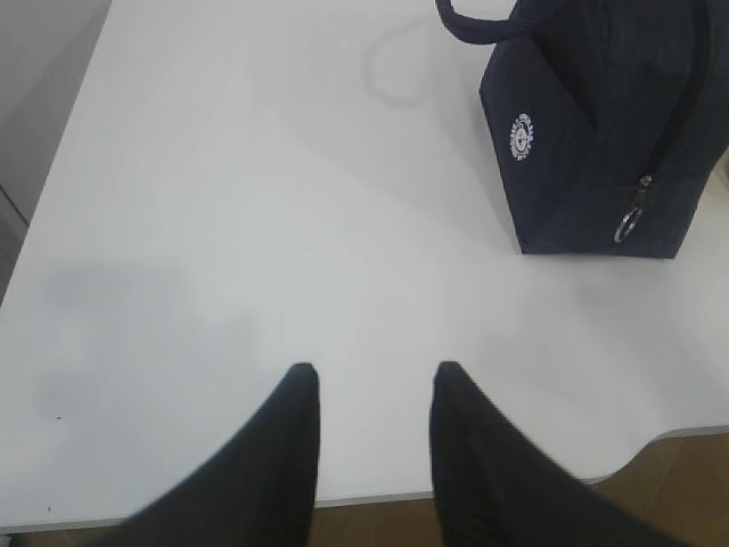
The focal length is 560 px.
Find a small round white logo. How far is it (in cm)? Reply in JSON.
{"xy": [522, 130], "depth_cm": 41.5}
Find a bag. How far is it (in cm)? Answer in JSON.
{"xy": [606, 91], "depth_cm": 30.7}
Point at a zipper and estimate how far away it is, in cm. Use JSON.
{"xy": [677, 124], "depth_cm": 30.4}
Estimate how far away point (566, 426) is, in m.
0.35
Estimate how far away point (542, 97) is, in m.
0.38
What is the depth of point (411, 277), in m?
0.42
